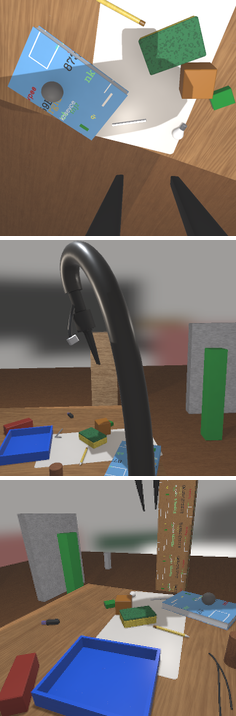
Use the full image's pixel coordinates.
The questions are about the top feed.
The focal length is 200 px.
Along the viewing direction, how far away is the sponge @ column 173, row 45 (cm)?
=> Roughly 32.1 cm
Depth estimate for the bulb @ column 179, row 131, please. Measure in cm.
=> Roughly 40.8 cm
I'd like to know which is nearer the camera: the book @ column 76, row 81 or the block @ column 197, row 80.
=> The block
